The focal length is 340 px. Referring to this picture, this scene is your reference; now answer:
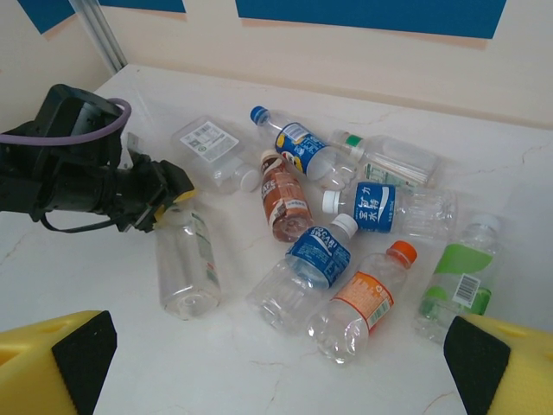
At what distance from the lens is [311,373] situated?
358 mm

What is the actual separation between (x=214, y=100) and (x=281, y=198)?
0.355m

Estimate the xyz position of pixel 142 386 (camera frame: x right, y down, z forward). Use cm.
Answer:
(-14.7, 19.9, 37.3)

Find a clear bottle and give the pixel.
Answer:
(186,260)

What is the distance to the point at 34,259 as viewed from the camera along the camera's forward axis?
0.504 metres

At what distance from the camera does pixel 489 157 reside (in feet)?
1.643

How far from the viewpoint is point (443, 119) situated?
1.846 ft

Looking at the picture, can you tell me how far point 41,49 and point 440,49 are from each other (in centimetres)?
78.0

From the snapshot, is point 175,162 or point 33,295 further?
point 175,162

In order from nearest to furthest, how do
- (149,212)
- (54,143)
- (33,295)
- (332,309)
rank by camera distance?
1. (54,143)
2. (332,309)
3. (149,212)
4. (33,295)

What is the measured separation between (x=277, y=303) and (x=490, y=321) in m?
0.318

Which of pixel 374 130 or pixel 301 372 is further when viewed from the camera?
pixel 374 130

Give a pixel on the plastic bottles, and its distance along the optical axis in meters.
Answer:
(315, 254), 0.377 meters

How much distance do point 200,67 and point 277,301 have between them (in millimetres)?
589

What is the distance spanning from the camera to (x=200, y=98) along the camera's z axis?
0.701m

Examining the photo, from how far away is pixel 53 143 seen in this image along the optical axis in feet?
0.998

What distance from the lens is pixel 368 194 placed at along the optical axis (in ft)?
1.355

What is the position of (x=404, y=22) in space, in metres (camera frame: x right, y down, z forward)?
(0.194, -0.276, 0.502)

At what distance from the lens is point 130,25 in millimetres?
764
